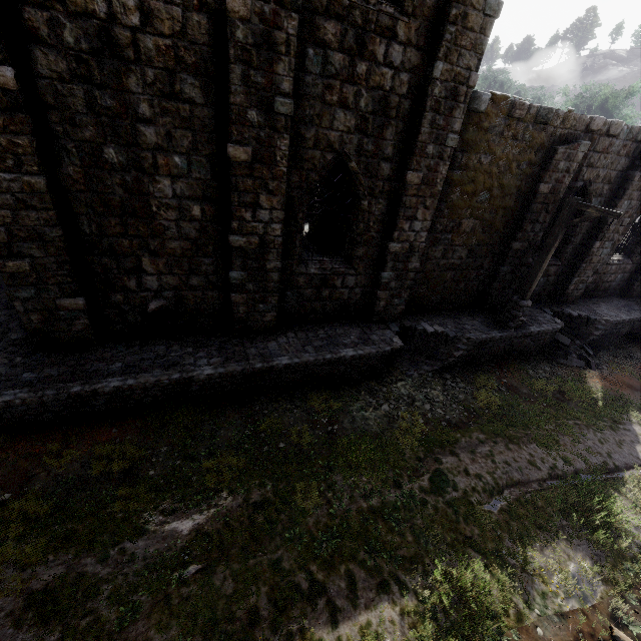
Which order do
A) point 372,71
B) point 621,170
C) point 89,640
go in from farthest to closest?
point 621,170, point 372,71, point 89,640

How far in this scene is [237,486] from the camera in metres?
6.70

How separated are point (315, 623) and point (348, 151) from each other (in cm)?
954

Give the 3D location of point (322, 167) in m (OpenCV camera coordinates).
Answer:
(0.04, -3.82, 8.02)

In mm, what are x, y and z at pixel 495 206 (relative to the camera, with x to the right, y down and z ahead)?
(5888, -3830, 10797)

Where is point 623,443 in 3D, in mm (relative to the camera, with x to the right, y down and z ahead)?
(9224, 3735, 9758)

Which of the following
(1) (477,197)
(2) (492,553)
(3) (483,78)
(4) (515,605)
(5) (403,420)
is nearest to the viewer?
(4) (515,605)

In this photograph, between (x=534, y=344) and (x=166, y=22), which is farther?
(x=534, y=344)

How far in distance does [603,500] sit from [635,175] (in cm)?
1156

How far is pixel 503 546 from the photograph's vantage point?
6469mm

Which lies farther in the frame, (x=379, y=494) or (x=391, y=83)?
(x=391, y=83)

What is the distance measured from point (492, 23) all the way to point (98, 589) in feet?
44.3

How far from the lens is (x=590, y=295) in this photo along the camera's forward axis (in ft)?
52.8

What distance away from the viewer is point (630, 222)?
549 inches

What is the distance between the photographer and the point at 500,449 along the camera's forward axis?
8734mm

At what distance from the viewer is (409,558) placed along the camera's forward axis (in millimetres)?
6094

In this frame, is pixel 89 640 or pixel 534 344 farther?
pixel 534 344

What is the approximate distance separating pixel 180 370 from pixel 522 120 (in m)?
11.9

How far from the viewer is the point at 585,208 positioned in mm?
9656

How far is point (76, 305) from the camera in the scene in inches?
300

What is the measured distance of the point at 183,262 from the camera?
8195 millimetres

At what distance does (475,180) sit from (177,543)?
11.8 m

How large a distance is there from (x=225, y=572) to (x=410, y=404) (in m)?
6.33
